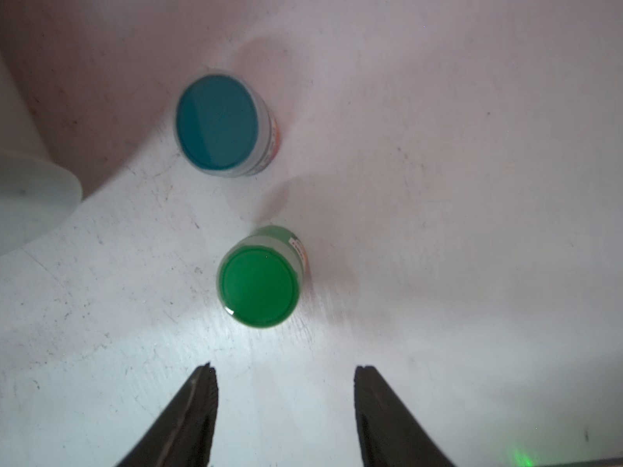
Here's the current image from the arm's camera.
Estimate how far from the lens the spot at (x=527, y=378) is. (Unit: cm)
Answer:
Approx. 13.8cm
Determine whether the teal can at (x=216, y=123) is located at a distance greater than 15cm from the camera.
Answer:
No
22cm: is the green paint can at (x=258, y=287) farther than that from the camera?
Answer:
No
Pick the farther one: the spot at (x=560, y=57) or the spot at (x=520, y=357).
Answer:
The spot at (x=520, y=357)
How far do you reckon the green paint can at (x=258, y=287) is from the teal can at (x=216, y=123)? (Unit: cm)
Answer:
Approx. 5.9cm
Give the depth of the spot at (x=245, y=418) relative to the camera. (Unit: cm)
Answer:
Approx. 15.2cm
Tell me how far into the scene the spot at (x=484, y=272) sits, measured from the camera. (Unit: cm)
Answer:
Approx. 12.9cm
